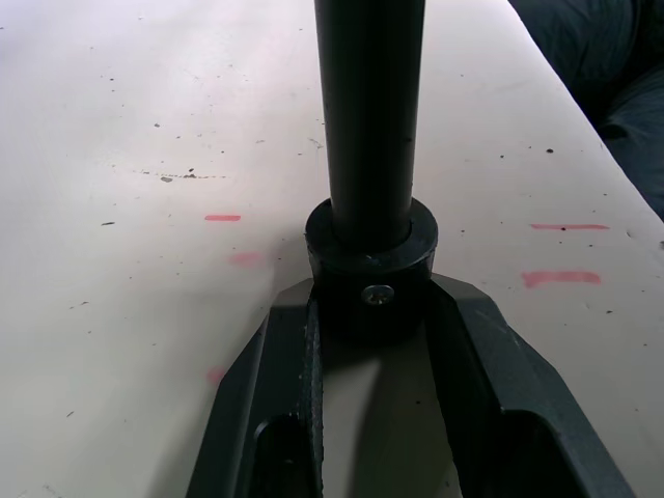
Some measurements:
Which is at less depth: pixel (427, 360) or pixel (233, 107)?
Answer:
pixel (427, 360)
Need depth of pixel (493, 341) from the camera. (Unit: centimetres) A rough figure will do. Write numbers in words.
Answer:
seven centimetres
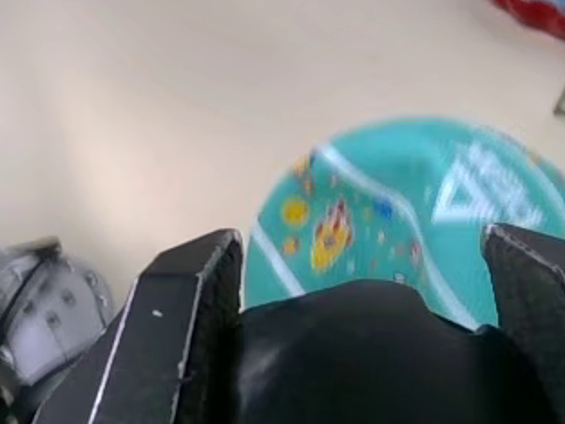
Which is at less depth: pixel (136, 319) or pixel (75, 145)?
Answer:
pixel (136, 319)
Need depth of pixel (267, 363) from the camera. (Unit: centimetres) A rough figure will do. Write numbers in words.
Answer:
eight centimetres
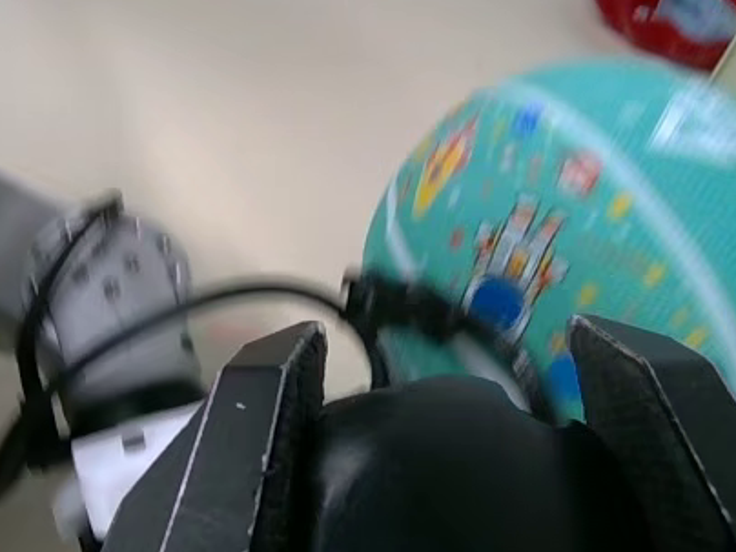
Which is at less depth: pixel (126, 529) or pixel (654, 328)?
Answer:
pixel (126, 529)
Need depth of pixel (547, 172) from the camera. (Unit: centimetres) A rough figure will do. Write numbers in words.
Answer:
twenty centimetres
